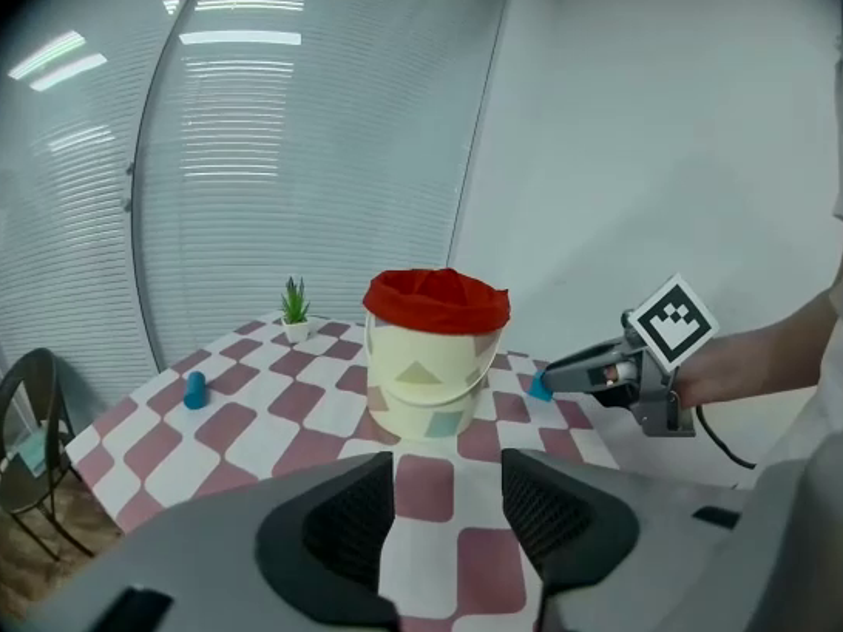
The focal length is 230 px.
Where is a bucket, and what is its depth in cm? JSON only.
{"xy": [434, 326], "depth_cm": 23.4}
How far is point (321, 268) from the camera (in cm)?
69.7
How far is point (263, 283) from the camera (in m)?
0.62
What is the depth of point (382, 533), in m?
0.08
